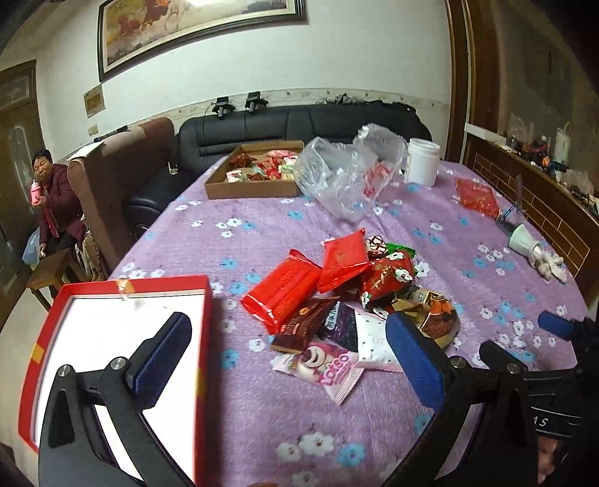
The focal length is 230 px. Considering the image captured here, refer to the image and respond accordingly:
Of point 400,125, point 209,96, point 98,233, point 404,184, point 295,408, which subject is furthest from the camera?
point 209,96

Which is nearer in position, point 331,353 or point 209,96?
point 331,353

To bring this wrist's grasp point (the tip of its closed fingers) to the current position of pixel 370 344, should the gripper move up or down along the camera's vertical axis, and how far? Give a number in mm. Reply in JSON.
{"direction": "down", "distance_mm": 53}

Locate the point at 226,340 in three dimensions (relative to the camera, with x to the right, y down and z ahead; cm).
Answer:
(-6.4, 9.8, 21.8)

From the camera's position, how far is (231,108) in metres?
1.439

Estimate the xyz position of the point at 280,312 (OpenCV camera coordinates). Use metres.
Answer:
(-0.008, 0.068, 0.231)

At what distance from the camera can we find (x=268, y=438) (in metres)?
0.139

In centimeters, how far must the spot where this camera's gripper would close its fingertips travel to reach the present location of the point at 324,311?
9.9

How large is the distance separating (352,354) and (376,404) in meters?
0.054

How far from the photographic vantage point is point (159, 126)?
1.374 metres

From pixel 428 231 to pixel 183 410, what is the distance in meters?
0.423

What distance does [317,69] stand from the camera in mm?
1314

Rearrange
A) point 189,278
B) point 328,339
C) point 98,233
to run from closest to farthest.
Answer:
1. point 328,339
2. point 189,278
3. point 98,233

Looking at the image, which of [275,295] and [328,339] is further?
[275,295]

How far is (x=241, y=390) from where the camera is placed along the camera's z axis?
17.5cm

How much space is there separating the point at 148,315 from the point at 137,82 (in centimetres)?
215.6

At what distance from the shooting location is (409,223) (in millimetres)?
367

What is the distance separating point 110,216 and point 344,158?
4.211ft

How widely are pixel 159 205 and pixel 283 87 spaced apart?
3.902ft

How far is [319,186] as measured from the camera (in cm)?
33.1

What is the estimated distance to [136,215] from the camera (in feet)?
3.785

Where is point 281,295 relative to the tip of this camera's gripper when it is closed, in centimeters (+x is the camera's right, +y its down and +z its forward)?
(-0.7, 1.9, 11.5)

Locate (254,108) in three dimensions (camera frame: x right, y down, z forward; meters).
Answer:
(-0.236, -0.943, 1.374)

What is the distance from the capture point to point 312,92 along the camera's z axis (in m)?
1.423

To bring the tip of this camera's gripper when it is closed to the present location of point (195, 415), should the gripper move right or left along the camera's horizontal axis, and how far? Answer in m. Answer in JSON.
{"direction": "left", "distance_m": 0.068}

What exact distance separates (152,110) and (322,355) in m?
2.160

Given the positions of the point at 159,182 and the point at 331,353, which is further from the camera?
the point at 159,182
